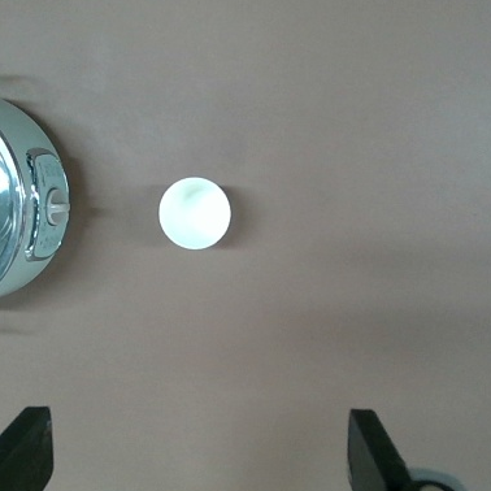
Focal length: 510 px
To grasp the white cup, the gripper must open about 77 millimetres.
